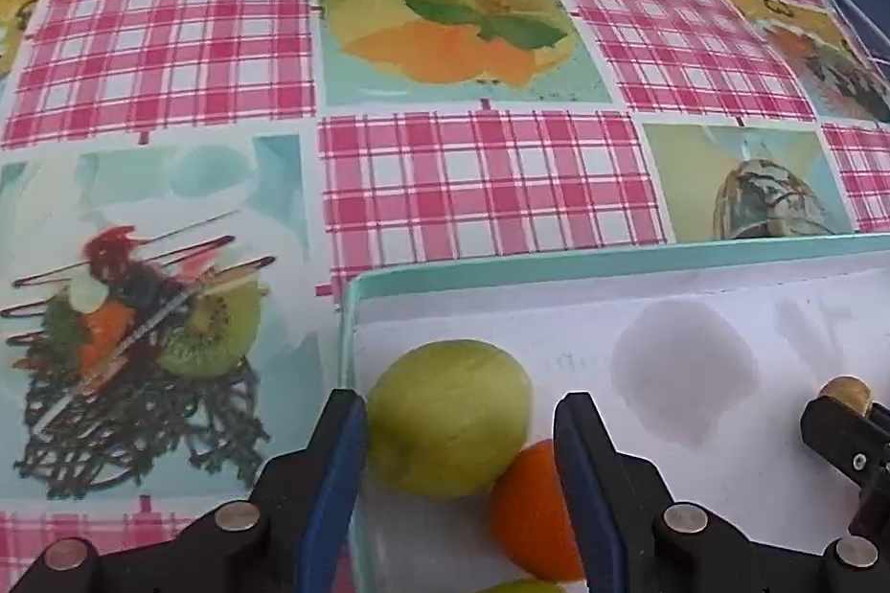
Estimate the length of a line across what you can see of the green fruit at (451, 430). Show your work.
Physical size ≈ 3.8 cm
Endpoints: (447, 341), (455, 498)
Size in the image = √((455 − 447)² + (498 − 341)²) = 157 px
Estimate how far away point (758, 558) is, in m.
0.062
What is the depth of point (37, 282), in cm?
15.4
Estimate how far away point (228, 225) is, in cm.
17.6
